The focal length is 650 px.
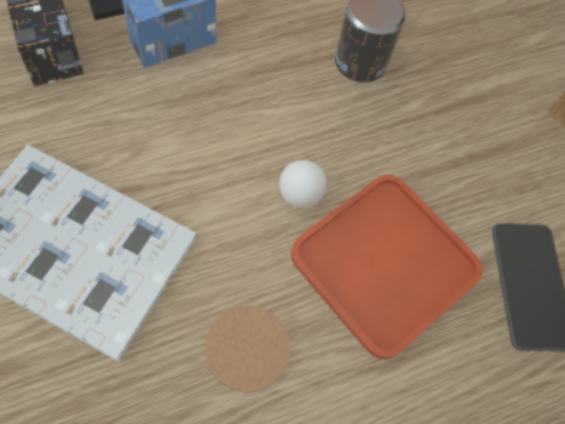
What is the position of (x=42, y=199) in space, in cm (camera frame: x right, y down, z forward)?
(-28.0, -1.4, 75.5)

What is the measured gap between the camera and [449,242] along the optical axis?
789 millimetres

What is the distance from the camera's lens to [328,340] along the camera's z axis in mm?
731

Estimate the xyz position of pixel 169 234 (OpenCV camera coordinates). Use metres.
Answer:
(-0.130, 0.025, 0.752)

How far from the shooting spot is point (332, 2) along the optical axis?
3.071 feet

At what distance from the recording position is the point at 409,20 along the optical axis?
933 millimetres

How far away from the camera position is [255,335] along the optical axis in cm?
72.2

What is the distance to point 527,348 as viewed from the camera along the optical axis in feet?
2.424

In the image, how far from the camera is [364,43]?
31.62 inches

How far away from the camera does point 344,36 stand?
0.825 metres

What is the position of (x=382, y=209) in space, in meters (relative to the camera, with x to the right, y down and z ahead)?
(0.123, -0.003, 0.799)

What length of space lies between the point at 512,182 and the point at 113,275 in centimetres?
50.6

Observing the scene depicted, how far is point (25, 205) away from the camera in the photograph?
2.463 feet
